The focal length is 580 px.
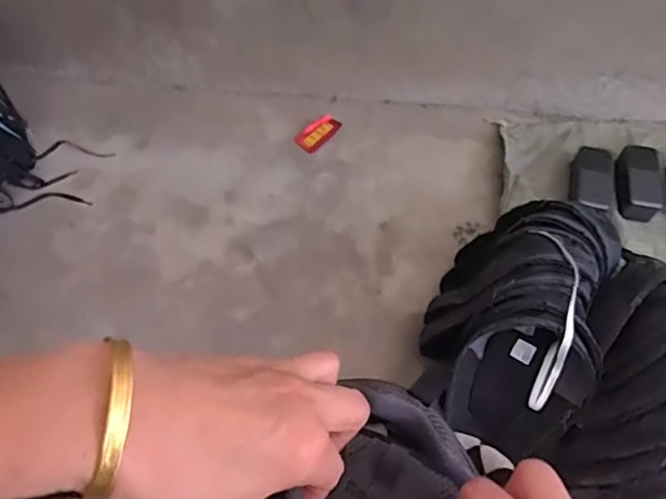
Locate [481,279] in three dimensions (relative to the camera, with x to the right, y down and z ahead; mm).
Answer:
(207, 42, 814)

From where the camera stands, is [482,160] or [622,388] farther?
[482,160]

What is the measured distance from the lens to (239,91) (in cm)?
115.3

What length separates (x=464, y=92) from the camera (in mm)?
1111

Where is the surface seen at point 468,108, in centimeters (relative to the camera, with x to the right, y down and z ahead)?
(26.3, -27.5, 113.6)

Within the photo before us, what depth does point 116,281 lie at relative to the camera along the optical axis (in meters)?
0.97

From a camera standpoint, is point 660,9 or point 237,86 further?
point 237,86

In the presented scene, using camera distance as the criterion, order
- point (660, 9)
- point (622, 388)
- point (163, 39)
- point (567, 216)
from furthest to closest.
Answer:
point (163, 39), point (660, 9), point (567, 216), point (622, 388)

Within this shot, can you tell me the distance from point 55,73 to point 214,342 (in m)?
0.65

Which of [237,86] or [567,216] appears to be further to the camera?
[237,86]

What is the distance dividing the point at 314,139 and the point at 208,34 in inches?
10.60

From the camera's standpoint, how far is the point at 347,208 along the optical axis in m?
1.01

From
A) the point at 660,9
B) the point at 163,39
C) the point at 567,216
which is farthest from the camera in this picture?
the point at 163,39

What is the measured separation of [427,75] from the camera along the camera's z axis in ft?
3.54

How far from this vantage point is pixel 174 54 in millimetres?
1088

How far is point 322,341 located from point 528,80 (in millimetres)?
613

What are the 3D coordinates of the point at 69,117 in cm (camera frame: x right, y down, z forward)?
(-52.3, -26.2, 113.5)

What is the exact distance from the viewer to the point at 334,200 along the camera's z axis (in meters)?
1.02

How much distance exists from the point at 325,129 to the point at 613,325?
0.60 meters

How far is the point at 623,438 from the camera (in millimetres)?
699

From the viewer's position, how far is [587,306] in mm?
787

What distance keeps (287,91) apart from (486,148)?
0.40m

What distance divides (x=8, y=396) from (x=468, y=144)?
995mm
